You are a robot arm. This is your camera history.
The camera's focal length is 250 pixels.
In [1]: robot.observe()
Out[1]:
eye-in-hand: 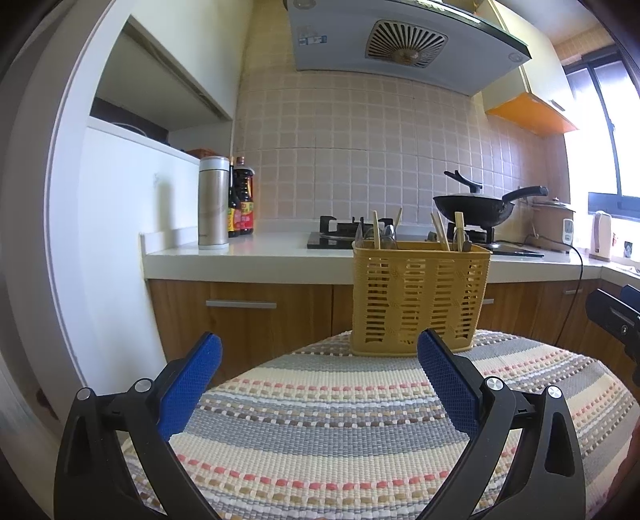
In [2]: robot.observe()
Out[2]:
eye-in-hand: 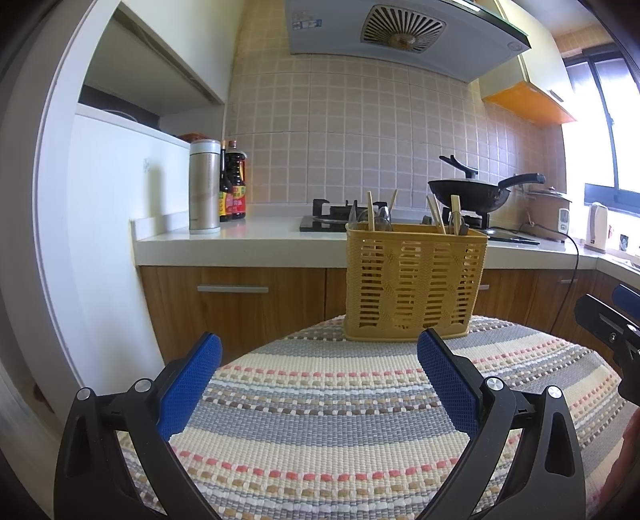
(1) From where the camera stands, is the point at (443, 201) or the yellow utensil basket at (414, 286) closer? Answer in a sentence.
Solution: Checking the point at (443, 201) against the yellow utensil basket at (414, 286), the one with less depth is the yellow utensil basket at (414, 286).
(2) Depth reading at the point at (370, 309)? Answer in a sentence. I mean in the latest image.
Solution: The camera's distance to the point at (370, 309) comes out to 0.296 m.
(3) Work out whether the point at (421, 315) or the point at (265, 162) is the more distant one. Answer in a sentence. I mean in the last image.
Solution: As for the point at (421, 315) and the point at (265, 162), the farther away is the point at (265, 162).
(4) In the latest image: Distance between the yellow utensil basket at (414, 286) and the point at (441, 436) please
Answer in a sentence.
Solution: The distance separating the yellow utensil basket at (414, 286) and the point at (441, 436) is roughly 0.175 m.
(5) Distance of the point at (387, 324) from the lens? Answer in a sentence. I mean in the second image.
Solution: From the lens, the point at (387, 324) is about 0.299 m away.
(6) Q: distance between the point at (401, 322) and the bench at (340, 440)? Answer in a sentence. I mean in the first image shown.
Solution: The distance from the point at (401, 322) to the bench at (340, 440) is 0.165 m.
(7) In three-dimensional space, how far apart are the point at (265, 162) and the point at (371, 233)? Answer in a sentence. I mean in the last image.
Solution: The actual distance between the point at (265, 162) and the point at (371, 233) is close to 0.804 m.
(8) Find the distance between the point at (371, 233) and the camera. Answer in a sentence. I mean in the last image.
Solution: The point at (371, 233) appears at a camera distance of 0.266 m.
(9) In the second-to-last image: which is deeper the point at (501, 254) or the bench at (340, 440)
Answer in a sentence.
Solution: Looking at the point at (501, 254) and the bench at (340, 440), the one further back is the point at (501, 254).
